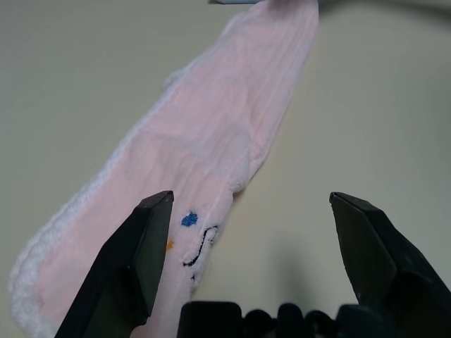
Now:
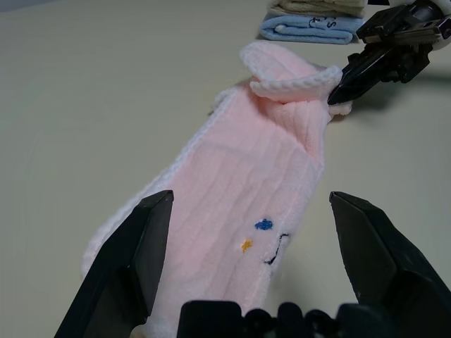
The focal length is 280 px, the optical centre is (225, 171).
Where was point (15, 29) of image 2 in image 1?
out of view
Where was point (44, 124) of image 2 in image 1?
out of view
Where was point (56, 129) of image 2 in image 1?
out of view
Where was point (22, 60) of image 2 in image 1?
out of view
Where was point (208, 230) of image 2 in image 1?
hidden
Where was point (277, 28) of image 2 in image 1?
out of view
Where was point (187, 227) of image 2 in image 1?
hidden
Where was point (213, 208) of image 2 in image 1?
hidden
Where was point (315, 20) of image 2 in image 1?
out of view
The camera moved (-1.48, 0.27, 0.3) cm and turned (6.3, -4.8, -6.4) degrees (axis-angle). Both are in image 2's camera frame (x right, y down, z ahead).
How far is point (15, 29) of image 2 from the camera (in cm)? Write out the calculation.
Same point in image 1: out of view, so can't triangulate
Depth ≈ 62.3 cm
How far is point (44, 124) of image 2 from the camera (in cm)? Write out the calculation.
Same point in image 1: out of view, so can't triangulate
Depth ≈ 31.6 cm
